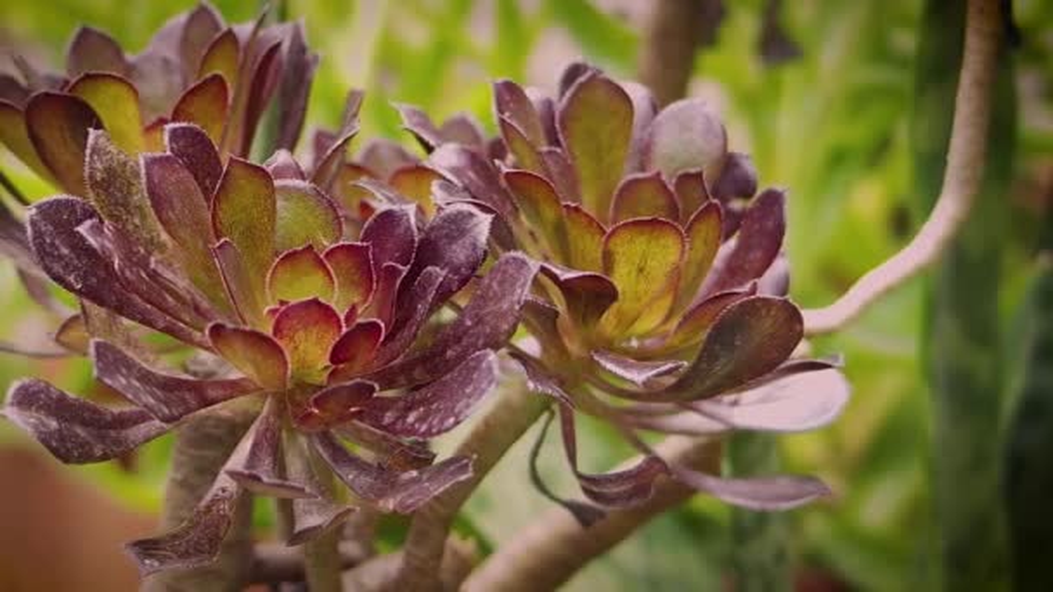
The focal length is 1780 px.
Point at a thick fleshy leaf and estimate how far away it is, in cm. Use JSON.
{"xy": [89, 265], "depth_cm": 49.6}
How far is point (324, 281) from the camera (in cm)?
51.3
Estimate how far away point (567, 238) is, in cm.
55.1
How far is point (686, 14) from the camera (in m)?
0.740
